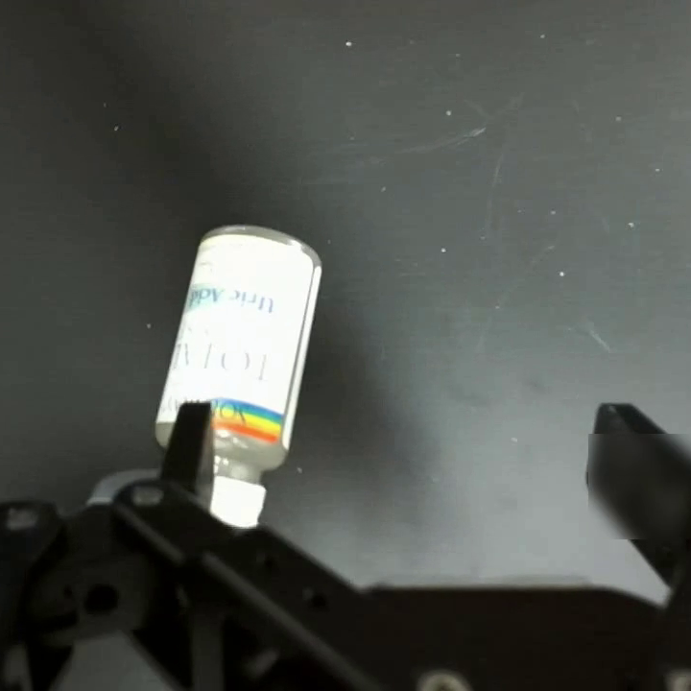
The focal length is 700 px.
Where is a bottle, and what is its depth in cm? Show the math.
Position in the image: (248, 313)
Edge pixels: (172, 357), (298, 389)
Span in the image = sqrt((298 - 172)**2 + (389 - 357)**2) = 130 px
Physical span ~ 4.8 cm
Distance = focal length * physical span / span in the image = 700 * 4.8 / 130 = 25.8 cm
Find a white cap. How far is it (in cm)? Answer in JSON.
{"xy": [239, 495], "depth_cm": 24.0}
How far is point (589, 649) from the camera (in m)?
0.085
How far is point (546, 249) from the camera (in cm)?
32.7
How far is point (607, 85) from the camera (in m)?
0.353
